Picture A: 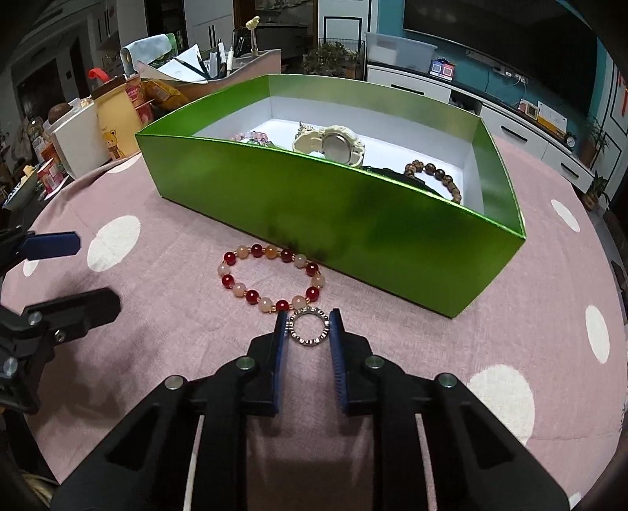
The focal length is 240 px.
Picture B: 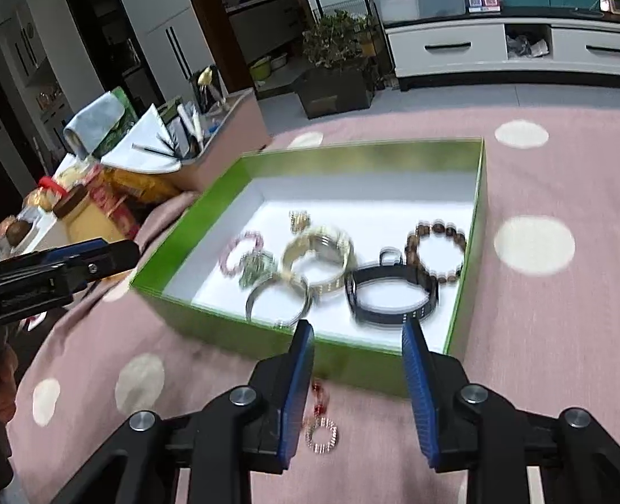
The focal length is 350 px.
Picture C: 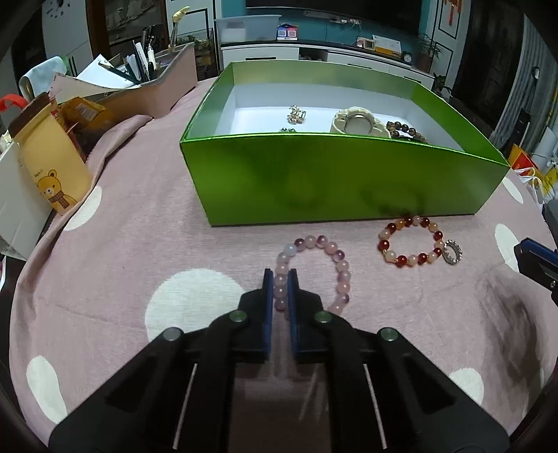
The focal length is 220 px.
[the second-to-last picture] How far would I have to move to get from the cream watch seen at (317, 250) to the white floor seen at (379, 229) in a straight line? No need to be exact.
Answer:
Measured in 3D, the distance from the cream watch seen at (317, 250) to the white floor seen at (379, 229) is 7 cm.
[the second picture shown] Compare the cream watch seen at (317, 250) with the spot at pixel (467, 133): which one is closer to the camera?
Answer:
Between the cream watch seen at (317, 250) and the spot at pixel (467, 133), the lens is nearest to the cream watch seen at (317, 250).
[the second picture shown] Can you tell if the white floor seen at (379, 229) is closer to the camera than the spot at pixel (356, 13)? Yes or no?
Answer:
Yes
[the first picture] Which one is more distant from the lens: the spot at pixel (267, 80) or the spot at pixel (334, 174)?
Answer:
Of the spot at pixel (267, 80) and the spot at pixel (334, 174), the one sitting further away is the spot at pixel (267, 80).
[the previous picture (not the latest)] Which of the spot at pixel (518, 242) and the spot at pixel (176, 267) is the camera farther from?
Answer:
Measured from the camera, the farther of the spot at pixel (518, 242) and the spot at pixel (176, 267) is the spot at pixel (176, 267).
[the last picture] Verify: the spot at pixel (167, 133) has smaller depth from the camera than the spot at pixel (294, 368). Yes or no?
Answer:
No
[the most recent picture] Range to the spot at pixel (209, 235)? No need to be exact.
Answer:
The depth at the spot at pixel (209, 235) is 15 cm.
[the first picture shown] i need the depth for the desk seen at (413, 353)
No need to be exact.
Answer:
The desk seen at (413, 353) is at a depth of 12 cm.
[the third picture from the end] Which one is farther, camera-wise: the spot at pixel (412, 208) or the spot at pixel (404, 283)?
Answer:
Between the spot at pixel (412, 208) and the spot at pixel (404, 283), the one lying at greater depth is the spot at pixel (404, 283).
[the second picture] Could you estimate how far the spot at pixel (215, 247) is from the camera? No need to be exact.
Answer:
From the lens, the spot at pixel (215, 247) is about 38 cm away.
